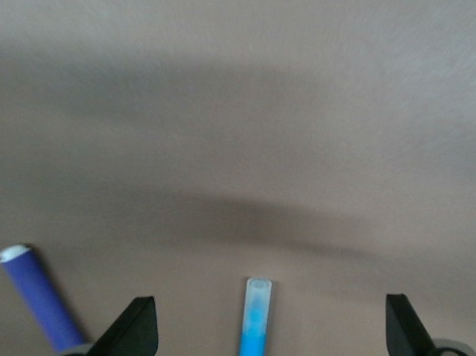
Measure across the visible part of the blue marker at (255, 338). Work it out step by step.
Real size ≈ 1.7 cm
Opposite edges: (239, 337), (266, 340)
Apparent size = √((266 - 239)² + (340 - 337)²) = 27 px
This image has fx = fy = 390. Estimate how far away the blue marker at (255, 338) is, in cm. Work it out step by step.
Distance from the camera = focal length · real size / apparent size = 390 · 1.7 / 27 = 24.6 cm
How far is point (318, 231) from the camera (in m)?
0.235
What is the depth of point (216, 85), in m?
0.219
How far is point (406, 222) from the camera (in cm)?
23.2
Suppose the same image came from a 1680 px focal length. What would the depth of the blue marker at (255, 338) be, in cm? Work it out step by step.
Distance from the camera = focal length · real size / apparent size = 1680 · 1.7 / 27 = 105.8 cm
